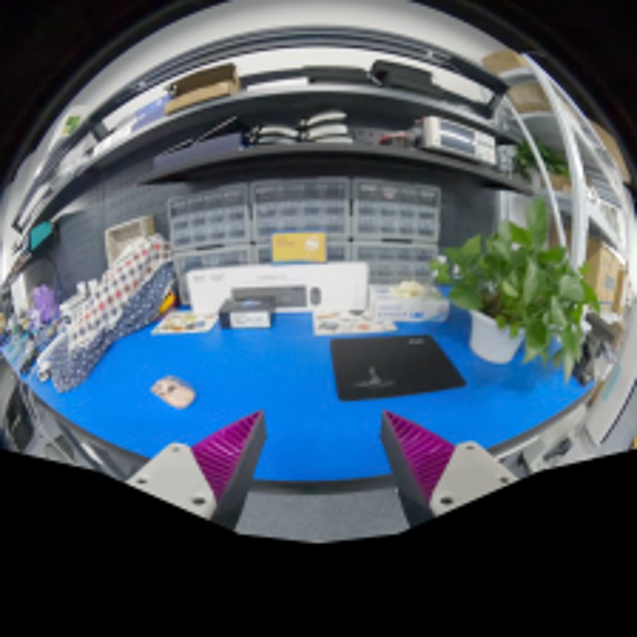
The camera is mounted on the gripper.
distance from the small pale mouse near 177,393 to the black mouse mat near 393,365: 42.7 cm
the green potted plant near 524,285 depth: 29.5 cm
sensor-to-black mouse mat near 393,365 distance: 48.6 cm
the small pale mouse near 177,393 vs the spot at pixel 396,322 closest: the small pale mouse near 177,393
camera range to the white keyboard near 280,288: 70.0 cm
the spot at pixel 308,291 depth value: 70.5 cm
